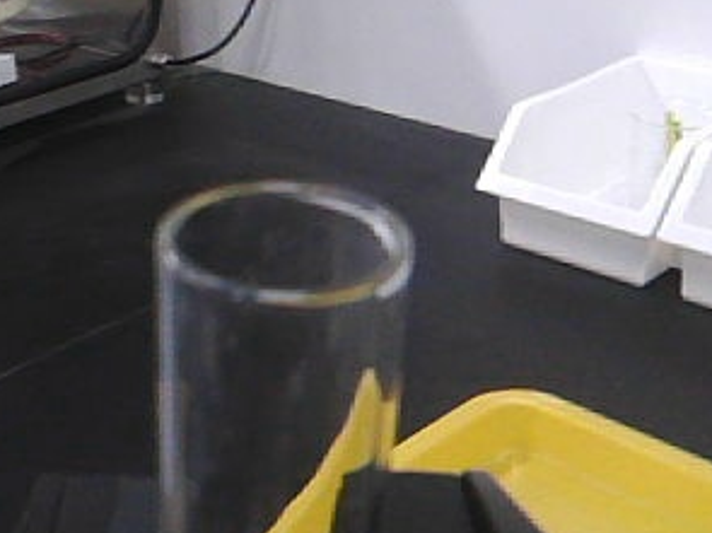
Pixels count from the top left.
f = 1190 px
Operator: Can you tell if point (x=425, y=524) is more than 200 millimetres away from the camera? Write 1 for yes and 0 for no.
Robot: 0
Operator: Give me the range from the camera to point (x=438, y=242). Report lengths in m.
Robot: Maybe 1.019 metres.
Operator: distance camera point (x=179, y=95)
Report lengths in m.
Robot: Roughly 1.406 metres.
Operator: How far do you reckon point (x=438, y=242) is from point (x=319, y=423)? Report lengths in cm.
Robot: Just about 92.1 centimetres.
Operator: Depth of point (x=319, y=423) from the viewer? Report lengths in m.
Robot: Roughly 0.102 metres.
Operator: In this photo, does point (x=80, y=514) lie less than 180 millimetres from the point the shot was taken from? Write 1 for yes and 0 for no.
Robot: 1
